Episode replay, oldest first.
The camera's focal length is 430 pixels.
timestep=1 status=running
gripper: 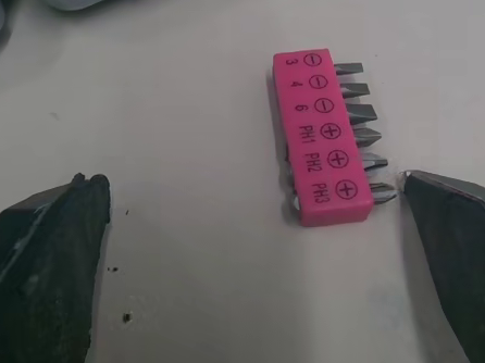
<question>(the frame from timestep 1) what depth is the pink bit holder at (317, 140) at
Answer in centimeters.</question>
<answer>approximately 10.0 cm</answer>
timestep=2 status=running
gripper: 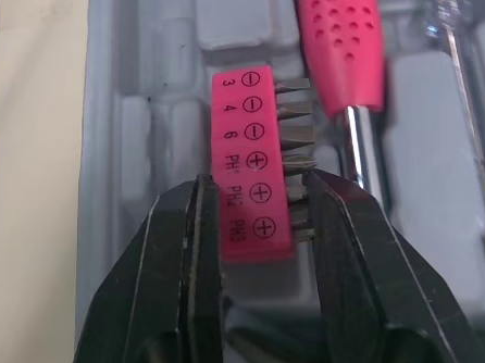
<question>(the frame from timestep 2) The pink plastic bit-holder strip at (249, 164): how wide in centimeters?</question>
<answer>approximately 1.7 cm</answer>
